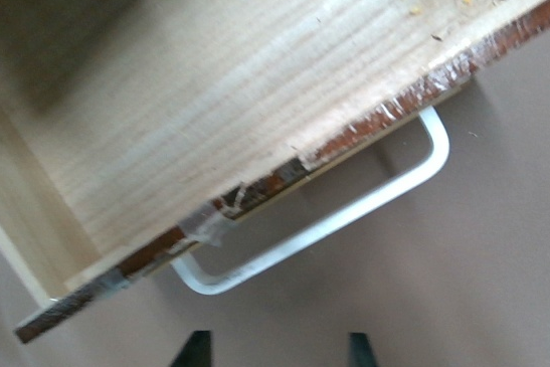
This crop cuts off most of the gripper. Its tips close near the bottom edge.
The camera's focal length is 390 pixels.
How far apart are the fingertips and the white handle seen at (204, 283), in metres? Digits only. 0.08
